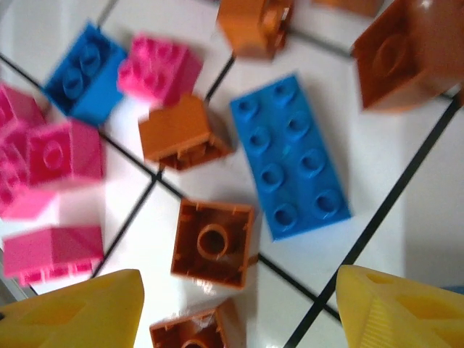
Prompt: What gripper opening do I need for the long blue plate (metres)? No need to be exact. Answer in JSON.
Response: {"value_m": 0.03}

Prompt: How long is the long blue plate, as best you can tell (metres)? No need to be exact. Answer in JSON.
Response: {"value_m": 0.06}

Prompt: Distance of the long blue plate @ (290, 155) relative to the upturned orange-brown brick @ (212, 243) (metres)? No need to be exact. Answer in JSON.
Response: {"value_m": 0.05}

